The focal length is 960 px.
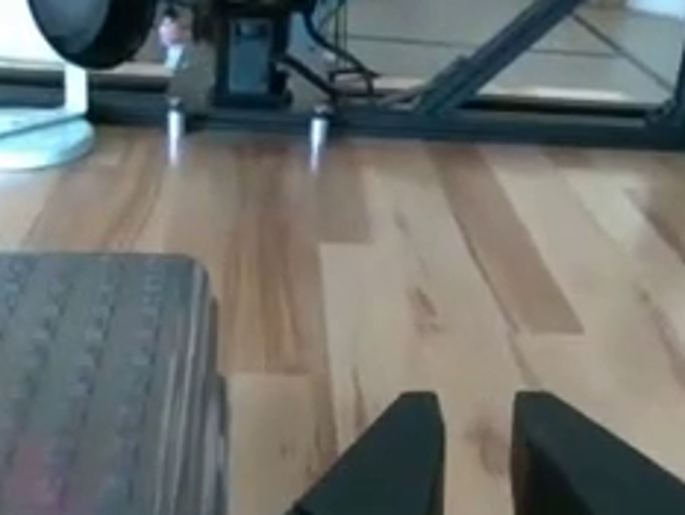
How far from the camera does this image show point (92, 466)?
25.8cm

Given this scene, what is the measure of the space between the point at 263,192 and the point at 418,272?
145 millimetres

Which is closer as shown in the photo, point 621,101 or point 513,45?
point 513,45

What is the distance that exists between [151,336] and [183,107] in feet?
1.43

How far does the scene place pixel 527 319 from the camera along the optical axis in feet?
1.61

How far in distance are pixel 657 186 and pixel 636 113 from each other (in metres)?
0.12

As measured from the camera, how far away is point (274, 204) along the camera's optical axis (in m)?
0.62

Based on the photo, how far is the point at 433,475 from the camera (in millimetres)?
84

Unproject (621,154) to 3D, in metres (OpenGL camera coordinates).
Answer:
(0.229, 0.084, -0.768)

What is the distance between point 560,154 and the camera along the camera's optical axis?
0.75 meters

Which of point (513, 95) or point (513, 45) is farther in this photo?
point (513, 95)

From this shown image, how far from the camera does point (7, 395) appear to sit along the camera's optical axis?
28.8 centimetres

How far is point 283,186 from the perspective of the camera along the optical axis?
25.53 inches

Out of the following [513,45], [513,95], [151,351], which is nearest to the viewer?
[151,351]

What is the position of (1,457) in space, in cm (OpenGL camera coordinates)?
(-9.2, -5.4, -26.2)

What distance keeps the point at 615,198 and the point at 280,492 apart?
0.40 meters

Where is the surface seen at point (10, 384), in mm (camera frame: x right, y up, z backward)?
(-100, -38, -293)

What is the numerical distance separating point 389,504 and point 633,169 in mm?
697

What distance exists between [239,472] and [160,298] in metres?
0.08

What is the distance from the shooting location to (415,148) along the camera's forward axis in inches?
29.20

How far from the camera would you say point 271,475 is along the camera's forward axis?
366 millimetres

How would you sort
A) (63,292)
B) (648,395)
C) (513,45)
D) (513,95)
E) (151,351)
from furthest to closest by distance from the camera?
(513,95) → (513,45) → (648,395) → (63,292) → (151,351)

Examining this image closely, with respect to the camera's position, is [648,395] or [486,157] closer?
[648,395]
